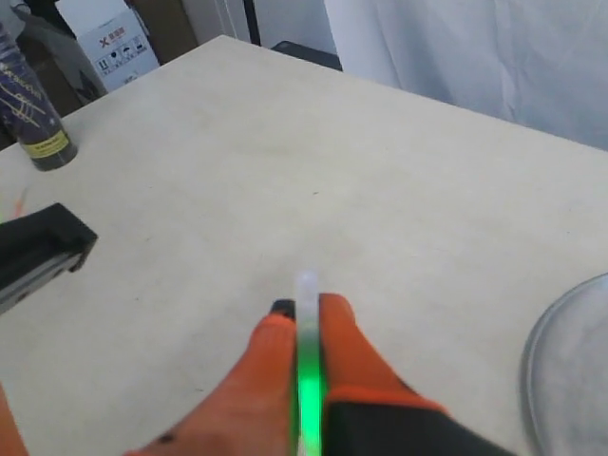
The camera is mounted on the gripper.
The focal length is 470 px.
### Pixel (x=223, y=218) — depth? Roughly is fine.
52cm

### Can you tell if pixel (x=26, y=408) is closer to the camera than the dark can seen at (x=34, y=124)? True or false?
True

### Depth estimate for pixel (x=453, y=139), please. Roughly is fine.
58cm

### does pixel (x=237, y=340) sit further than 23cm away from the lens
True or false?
True

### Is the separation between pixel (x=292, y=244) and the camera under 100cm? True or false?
True

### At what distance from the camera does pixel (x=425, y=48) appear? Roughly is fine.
77cm

